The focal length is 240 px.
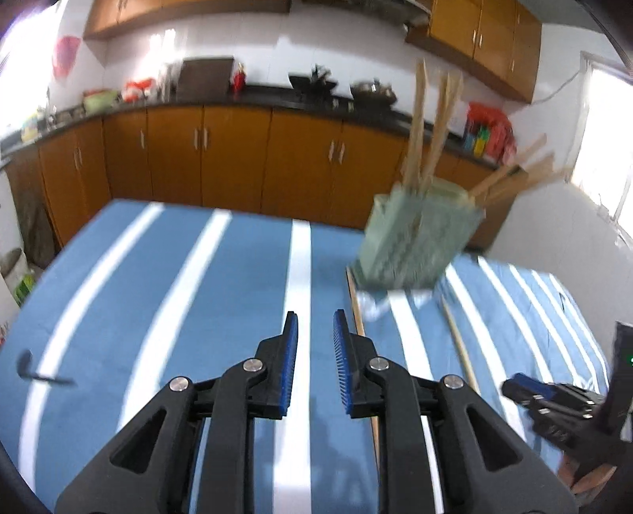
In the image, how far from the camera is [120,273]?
239 millimetres

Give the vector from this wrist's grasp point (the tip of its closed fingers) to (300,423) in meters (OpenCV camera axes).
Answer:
(-0.012, 0.104, 0.038)

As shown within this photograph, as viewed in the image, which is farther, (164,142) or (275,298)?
(164,142)

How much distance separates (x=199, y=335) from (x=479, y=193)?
1.136ft

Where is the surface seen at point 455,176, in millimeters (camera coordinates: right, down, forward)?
(927, -536, 1370)

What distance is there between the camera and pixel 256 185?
1.357m

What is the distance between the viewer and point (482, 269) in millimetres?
427

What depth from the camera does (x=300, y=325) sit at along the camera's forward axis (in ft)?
0.825

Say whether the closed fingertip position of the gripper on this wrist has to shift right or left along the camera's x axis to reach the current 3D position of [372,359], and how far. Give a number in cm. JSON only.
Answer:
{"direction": "right", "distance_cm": 2.0}

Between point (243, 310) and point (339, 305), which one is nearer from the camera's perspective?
point (243, 310)

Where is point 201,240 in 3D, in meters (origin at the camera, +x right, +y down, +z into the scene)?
(-0.163, -0.023, 0.323)

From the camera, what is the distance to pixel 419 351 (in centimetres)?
24.8

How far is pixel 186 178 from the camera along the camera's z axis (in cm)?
127.2

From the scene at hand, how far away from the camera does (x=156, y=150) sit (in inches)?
44.38

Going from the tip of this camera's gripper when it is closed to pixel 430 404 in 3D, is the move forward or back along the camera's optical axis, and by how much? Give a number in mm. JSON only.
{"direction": "back", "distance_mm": 68}

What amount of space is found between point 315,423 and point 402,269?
204 millimetres

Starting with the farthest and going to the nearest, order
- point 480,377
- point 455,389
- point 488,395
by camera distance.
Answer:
point 480,377, point 488,395, point 455,389

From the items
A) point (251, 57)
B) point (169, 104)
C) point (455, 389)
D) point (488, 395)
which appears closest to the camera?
point (455, 389)

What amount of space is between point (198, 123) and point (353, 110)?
877 millimetres

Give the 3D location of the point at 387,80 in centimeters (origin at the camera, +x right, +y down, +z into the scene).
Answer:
(54.4, -133.3, 143.8)

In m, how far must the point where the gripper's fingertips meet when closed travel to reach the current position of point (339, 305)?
0.158

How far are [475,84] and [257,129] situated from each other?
6.285ft

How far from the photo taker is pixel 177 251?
0.295 meters

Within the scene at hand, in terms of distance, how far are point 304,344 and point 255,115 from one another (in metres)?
1.234

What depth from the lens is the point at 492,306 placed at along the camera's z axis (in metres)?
0.339

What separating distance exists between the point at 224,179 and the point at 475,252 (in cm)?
206.0
